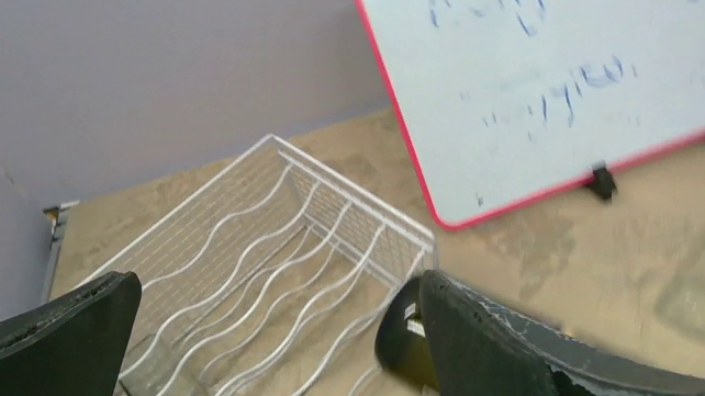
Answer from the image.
What distance lies between the rack at (282, 256) and the tips of the gripper? Reply in plain English.
Answer:
Roughly 405 mm.
